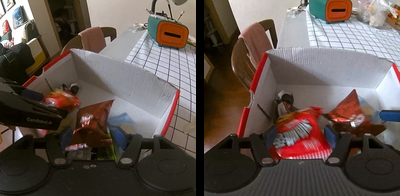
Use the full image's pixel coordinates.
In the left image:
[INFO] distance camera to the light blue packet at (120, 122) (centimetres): 24.4
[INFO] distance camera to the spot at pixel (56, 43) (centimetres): 179.2
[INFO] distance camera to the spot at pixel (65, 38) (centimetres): 258.3
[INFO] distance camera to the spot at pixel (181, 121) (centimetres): 22.3
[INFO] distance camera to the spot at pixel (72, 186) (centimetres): 3.7
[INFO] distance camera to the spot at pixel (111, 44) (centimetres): 48.3
